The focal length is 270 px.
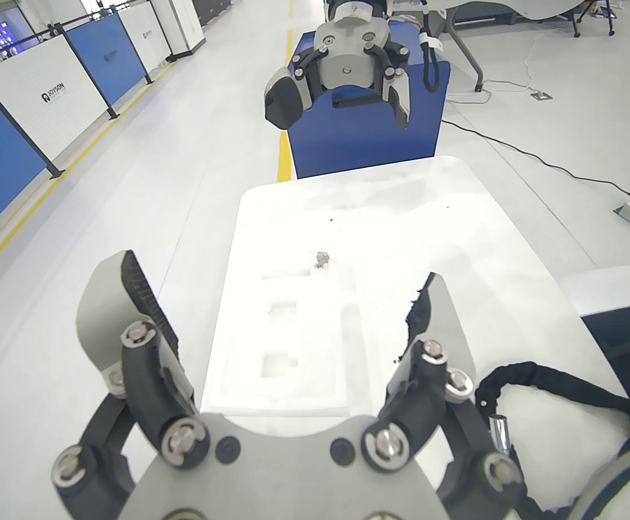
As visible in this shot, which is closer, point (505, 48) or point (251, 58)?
point (505, 48)

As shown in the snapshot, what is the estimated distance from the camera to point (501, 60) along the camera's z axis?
2626mm

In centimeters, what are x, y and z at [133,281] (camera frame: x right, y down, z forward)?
(-6.1, 0.7, 8.4)

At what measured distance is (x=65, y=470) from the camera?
0.049 metres

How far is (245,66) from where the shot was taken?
3.683 meters

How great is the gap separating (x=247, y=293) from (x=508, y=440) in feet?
1.376

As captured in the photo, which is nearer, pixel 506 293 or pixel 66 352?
pixel 506 293

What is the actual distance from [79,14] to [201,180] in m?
4.918

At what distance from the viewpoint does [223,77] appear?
3.559 meters

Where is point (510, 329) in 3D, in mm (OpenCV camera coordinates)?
(296, 105, 426)

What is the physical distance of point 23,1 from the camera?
2889 mm

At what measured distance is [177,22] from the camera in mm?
4373

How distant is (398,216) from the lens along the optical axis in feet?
2.033

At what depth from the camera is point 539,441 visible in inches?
12.94

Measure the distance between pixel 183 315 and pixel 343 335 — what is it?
3.480 ft

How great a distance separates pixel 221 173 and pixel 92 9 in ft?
15.944

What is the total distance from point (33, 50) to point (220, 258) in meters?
3.341

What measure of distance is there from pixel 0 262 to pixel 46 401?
1.536 metres

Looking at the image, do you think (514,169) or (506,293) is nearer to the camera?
(506,293)

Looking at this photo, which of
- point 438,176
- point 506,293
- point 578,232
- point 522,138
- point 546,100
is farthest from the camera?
point 546,100

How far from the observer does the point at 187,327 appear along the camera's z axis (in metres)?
1.207

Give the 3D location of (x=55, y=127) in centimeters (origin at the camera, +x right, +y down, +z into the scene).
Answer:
(-284.5, -147.5, 253.8)

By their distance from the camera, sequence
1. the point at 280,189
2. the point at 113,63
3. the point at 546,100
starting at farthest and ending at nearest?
the point at 113,63 → the point at 546,100 → the point at 280,189
